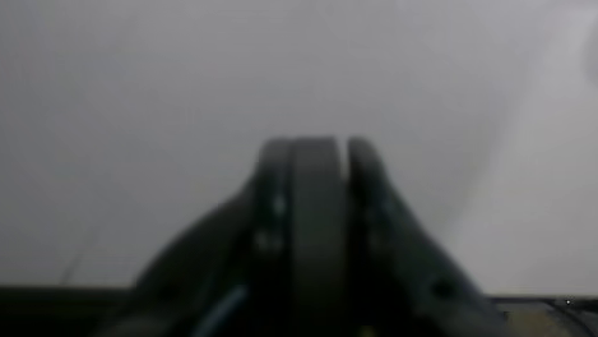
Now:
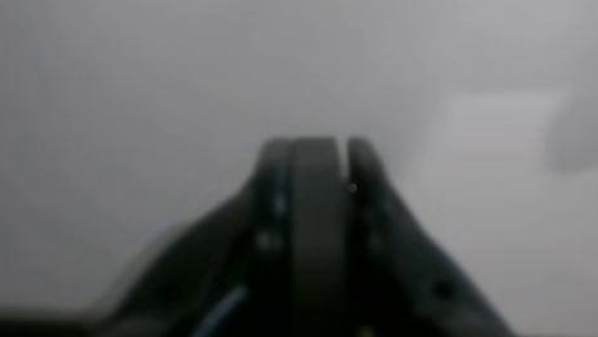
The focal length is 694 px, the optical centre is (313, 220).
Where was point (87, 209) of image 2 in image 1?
[186, 197]
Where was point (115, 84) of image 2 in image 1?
[207, 83]
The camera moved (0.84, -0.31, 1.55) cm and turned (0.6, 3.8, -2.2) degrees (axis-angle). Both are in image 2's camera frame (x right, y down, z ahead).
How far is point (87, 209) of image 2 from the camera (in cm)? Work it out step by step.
Same point in image 1: (186, 197)
Lens distortion: small
Corrected for the turn = (186, 197) rotated by (-0.6, -3.8, 2.2) degrees = (139, 198)
Disparity in x = 139 - 87 = 52 px
Pixels from centre = 139 - 313 = -174 px
Depth = (focal length * move right - pixels from centre * move ahead) / disparity = (694 * 0.84 - (-174) * 1.55) / 52 = (582.96 - (-269.7)) / 52 = 852.66 / 52 = 16.4 cm
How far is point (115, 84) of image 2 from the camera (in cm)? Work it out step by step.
Same point in image 1: (207, 83)
Lens distortion: small
Corrected for the turn = (207, 83) rotated by (-0.6, -3.8, 2.2) degrees = (165, 84)
Disparity in x = 165 - 115 = 50 px
Pixels from centre = 165 - 313 = -148 px
Depth = (focal length * move right - pixels from centre * move ahead) / disparity = (694 * 0.84 - (-148) * 1.55) / 50 = (582.96 - (-229.4)) / 50 = 812.36 / 50 = 16.2 cm
